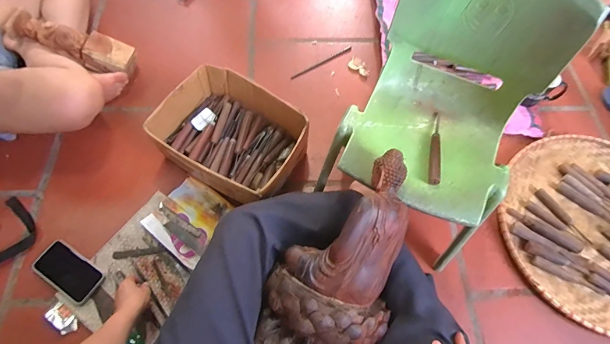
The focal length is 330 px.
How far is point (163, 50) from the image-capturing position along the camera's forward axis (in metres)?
1.065

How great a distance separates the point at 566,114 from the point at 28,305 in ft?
4.660

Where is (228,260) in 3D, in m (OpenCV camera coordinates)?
(-0.122, 0.141, 0.533)

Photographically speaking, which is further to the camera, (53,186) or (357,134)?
(53,186)

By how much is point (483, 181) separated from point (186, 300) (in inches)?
21.12

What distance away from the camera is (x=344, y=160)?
0.604 meters

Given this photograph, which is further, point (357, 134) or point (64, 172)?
point (64, 172)

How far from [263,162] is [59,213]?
1.604 ft

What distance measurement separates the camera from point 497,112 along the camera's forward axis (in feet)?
2.125

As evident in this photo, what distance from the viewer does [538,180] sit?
0.875 m

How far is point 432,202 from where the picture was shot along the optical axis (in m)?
0.578

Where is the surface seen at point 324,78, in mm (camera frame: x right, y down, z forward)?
(59, -280, 1002)

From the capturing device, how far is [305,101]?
96.6 centimetres

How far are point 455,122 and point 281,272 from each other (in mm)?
446

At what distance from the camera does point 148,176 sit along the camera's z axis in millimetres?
835

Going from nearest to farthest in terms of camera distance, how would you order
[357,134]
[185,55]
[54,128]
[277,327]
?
[277,327] → [357,134] → [54,128] → [185,55]

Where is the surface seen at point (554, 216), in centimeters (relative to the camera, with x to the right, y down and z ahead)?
(62.0, 11.0, 83.2)

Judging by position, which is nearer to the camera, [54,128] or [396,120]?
[396,120]

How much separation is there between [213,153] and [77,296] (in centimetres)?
41.7

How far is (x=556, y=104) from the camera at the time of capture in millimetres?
966

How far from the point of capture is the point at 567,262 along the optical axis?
77.0 centimetres

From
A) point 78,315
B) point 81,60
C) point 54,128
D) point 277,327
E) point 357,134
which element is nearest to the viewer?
point 277,327

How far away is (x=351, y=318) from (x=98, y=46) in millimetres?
924
